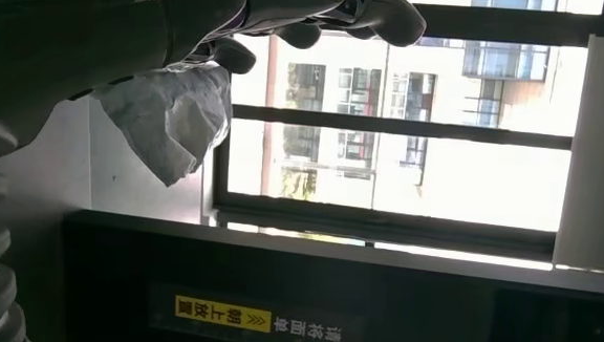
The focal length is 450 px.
Operator: Checking: how far is the surface at (597,240) from my camera right now, in centimeters? Tell me briefly.
Robot: Estimated at 196 cm.
Operator: What's the depth to the surface at (156,301), in centimeters? Tell me briefly.
Robot: 44 cm.
Operator: I'm trying to tell which is farther from the camera, the surface at (176,244) or the surface at (438,13). Tell me briefly.
Robot: The surface at (438,13), by depth.
Operator: Let me check the distance from the surface at (176,244) to the surface at (156,301). (Unit: centimeters) Tell me briefly.
Robot: The distance is about 6 cm.
